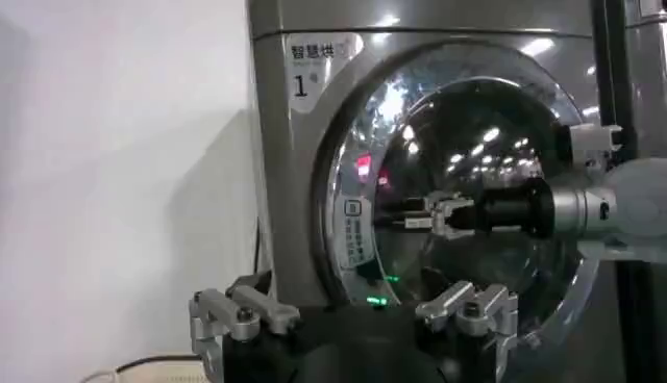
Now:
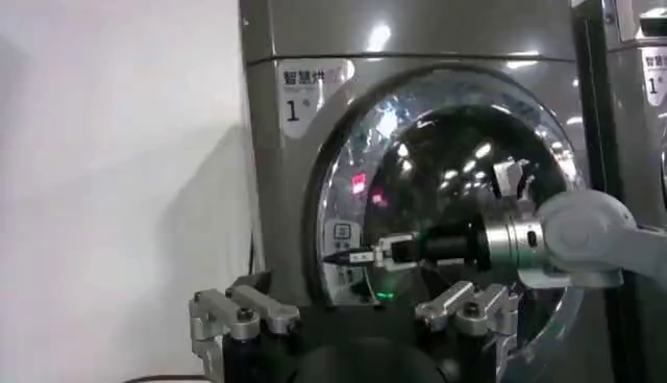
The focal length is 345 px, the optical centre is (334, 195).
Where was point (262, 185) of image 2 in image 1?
[269, 162]
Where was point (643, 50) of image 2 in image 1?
[662, 26]
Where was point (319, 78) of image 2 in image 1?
[327, 53]
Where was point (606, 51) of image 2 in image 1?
[624, 29]
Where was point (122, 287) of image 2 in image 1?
[128, 272]
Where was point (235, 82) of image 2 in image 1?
[240, 67]
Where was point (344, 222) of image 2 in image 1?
[354, 198]
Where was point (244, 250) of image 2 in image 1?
[250, 232]
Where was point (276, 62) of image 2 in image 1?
[284, 37]
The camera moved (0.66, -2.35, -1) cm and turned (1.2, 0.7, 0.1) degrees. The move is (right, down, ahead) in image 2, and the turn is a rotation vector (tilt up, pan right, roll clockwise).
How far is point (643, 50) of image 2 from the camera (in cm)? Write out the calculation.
Same point in image 1: (662, 26)
Lens distortion: small
Without the rotation = (662, 26) rotated by (-1.2, -0.7, -0.1) degrees = (651, 36)
Shift in y = 36 - 50 = -14 px
Pixels from centre = 36 - 195 = -159 px
Depth = (focal length * move down - pixels from centre * move ahead) / shift = (345 * (-2.35) - (-159) * (-1)) / (-14) = (-810.75 - 159) / (-14) = -969.75 / (-14) = 69.3 cm
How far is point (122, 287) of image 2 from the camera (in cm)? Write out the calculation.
Same point in image 1: (128, 272)
Lens distortion: small
Without the rotation = (128, 272) rotated by (-1.2, -0.7, -0.1) degrees = (121, 281)
Shift in y = 281 - 287 = -6 px, too small to triangulate
Depth ~ 111.1 cm
